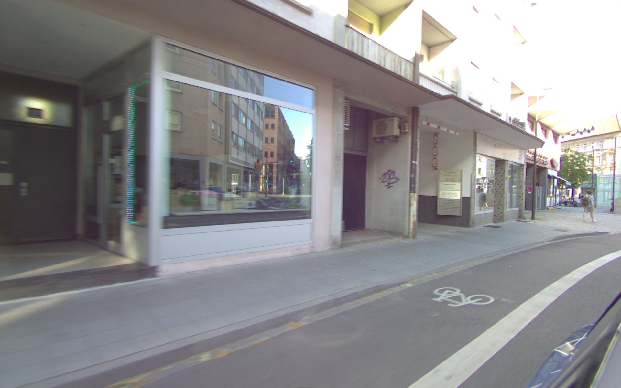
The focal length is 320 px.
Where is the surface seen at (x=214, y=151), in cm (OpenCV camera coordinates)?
(-249, -101, 871)

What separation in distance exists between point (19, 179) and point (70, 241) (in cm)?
150

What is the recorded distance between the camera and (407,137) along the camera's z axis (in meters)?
9.51

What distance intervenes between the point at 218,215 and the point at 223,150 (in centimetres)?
334

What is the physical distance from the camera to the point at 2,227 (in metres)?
6.18

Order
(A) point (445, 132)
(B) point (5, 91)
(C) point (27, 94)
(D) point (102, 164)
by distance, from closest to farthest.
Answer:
(D) point (102, 164) < (C) point (27, 94) < (B) point (5, 91) < (A) point (445, 132)

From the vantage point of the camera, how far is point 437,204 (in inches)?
543

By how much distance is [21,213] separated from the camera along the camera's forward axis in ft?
20.6

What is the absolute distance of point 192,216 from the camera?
200 inches

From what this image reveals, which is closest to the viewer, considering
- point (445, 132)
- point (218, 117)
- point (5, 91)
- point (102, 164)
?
point (102, 164)

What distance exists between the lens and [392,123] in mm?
9433

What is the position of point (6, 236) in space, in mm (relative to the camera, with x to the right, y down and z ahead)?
(-5717, 857, 6132)

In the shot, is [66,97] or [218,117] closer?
[66,97]

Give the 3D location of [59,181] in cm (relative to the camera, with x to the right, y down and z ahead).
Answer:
(-513, -17, 666)

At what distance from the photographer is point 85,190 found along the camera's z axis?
22.1 feet

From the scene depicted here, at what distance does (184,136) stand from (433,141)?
10.2m

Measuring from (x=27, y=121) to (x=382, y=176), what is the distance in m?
8.77

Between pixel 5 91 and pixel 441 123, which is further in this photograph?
pixel 441 123

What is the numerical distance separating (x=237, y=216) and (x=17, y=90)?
21.0 ft

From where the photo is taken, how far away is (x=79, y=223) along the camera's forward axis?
6.70 meters

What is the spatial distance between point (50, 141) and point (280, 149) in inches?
187

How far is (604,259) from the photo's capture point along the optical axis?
7.74 meters

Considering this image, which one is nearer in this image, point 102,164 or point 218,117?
point 102,164
